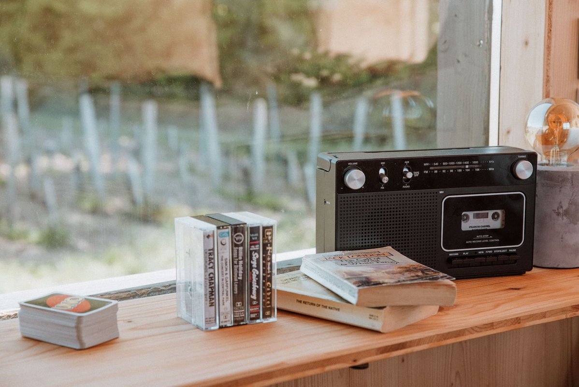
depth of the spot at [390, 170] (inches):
43.2
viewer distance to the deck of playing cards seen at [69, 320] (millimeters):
940
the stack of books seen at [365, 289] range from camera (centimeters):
96.3
